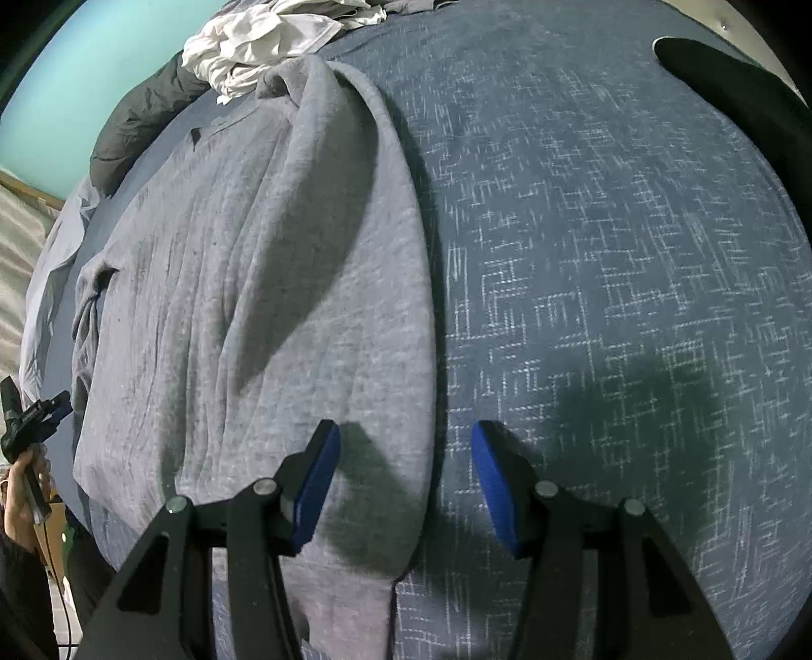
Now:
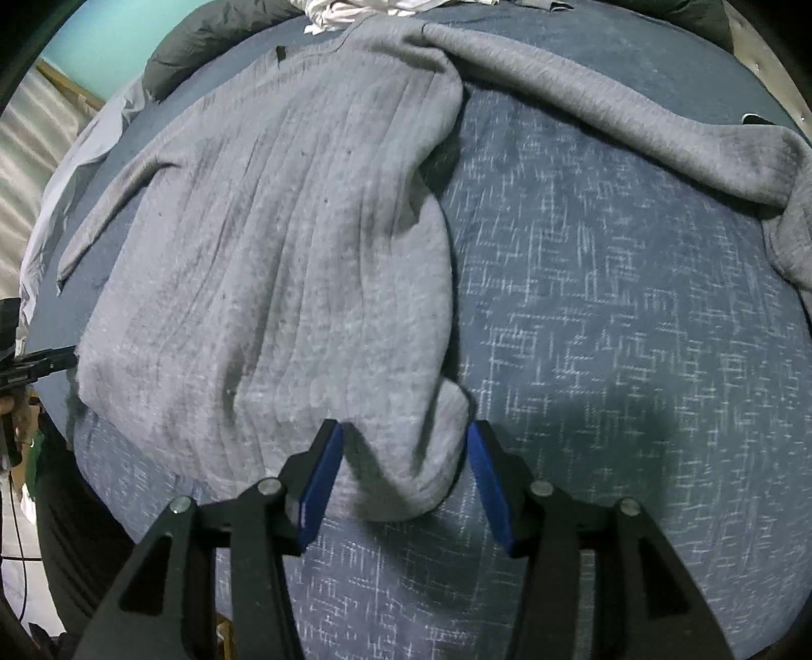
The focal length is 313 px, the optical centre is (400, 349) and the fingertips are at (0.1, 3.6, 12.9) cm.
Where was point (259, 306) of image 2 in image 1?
[175, 410]
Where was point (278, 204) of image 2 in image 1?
[181, 310]
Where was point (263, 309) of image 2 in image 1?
[179, 412]
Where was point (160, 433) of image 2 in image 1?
[142, 521]
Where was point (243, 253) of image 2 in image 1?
[161, 363]
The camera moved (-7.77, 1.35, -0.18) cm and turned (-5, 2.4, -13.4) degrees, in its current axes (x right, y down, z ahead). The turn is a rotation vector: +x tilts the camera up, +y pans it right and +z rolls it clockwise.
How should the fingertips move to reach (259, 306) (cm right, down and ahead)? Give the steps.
Same point in image 1: (175, 410)
Lens distortion: too large to triangulate
Depth by eye ≈ 16.1 cm
Right of the camera ≈ -7.9 cm
Down from the camera ≈ -2.4 cm
Offset = (right, down, depth) - fingertips = (-7.9, -2.4, 16.1) - (0.1, 3.6, 12.9) = (-8.0, -6.0, 3.2) cm
Would closing now pinch that exact spot? no
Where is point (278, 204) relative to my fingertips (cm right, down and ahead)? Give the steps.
Same point in image 1: (181, 310)
Lens distortion: too large to triangulate
Depth by eye ≈ 18.3 cm
Right of the camera ≈ -8.3 cm
Down from the camera ≈ -9.7 cm
Offset = (right, down, depth) - fingertips = (-8.3, -9.7, 18.3) - (0.1, 3.6, 12.9) = (-8.4, -13.3, 5.4) cm
Would closing now pinch that exact spot? no
